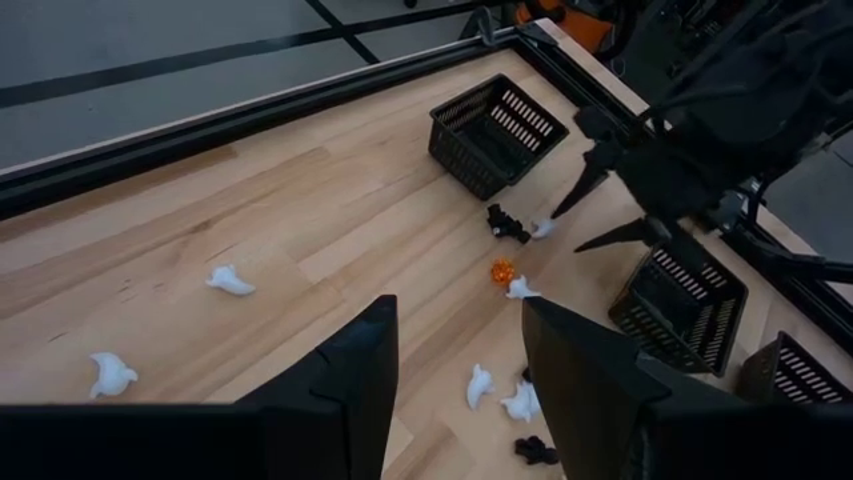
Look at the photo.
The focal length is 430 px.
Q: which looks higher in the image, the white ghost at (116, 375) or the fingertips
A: the fingertips
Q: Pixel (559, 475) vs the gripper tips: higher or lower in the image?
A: lower
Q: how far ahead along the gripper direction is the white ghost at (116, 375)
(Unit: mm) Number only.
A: 119
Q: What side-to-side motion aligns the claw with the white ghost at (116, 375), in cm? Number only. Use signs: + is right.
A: -20.0
